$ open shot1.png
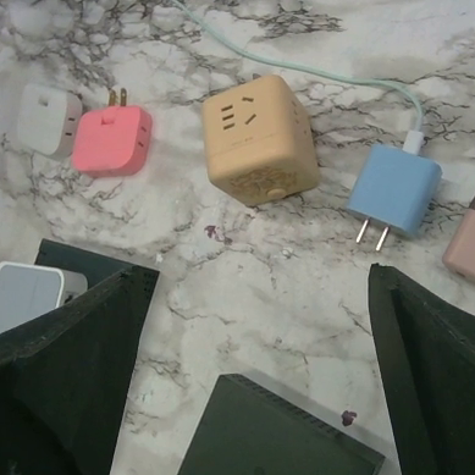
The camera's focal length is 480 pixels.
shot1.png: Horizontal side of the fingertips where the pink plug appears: left
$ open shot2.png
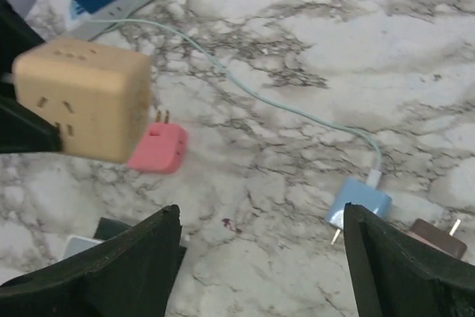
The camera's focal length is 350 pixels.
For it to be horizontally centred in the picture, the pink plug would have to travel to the right.
